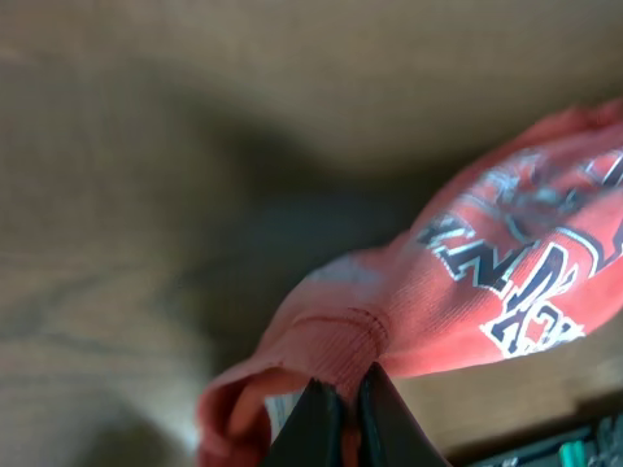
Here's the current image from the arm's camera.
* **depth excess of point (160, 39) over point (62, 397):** 0.086 m.
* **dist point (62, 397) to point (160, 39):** 0.311 m.
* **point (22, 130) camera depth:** 0.358 m.
